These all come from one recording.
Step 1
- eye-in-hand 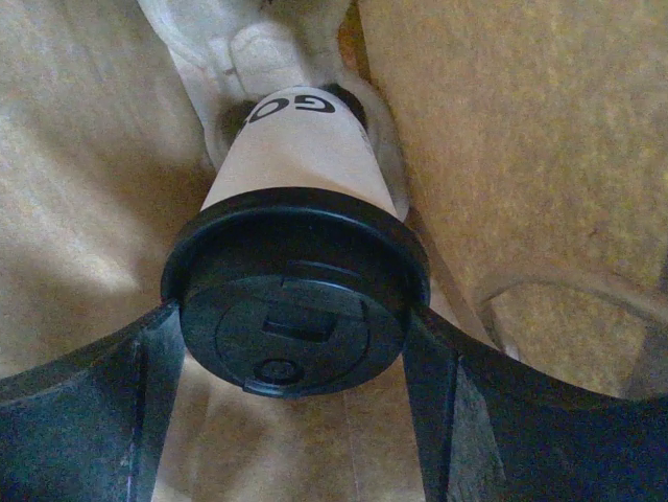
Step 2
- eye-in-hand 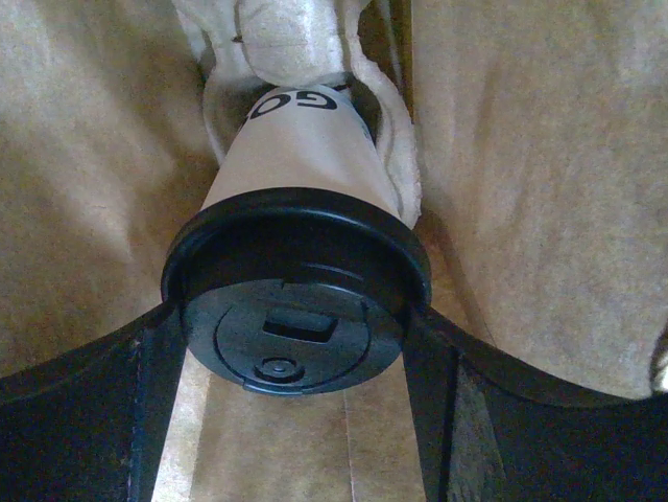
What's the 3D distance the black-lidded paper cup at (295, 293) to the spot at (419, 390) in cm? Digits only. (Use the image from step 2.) 4.4
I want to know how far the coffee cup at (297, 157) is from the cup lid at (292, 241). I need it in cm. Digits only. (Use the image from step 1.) 3.8
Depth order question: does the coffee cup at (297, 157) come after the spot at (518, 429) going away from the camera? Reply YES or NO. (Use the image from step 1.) YES
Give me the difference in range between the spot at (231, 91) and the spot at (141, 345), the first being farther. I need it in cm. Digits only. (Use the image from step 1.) 12.3
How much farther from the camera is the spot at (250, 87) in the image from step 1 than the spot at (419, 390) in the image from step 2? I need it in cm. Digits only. 10.0
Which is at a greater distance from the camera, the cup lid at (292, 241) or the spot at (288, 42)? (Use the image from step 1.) spot at (288, 42)
